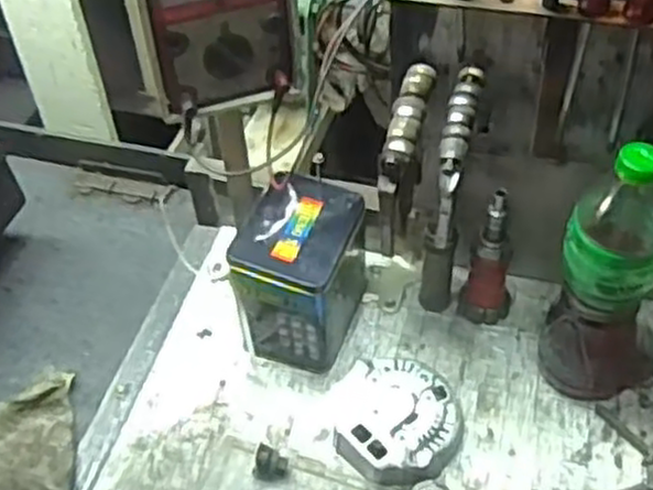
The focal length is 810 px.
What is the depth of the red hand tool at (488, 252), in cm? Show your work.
Edge pixels: (496, 189), (496, 324)
Actual size across the line of sight ≈ 12.7 cm
Size in pixels = 324 - 189 = 135 px
Depth = focal length × actual size / size in pixels = 810 × 12.7 / 135 = 76.2 cm
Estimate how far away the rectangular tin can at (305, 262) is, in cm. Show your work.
Edge pixels: (296, 176), (296, 369)
Actual size across the line of sight ≈ 18.4 cm
Size in pixels = 369 - 176 = 193 px
Depth = focal length × actual size / size in pixels = 810 × 18.4 / 193 = 77.2 cm
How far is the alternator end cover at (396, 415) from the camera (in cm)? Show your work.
Edge pixels: (333, 425), (462, 425)
Actual size across the line of sight ≈ 11.4 cm
Size in pixels = 462 - 333 = 129 px
Depth = focal length × actual size / size in pixels = 810 × 11.4 / 129 = 71.6 cm
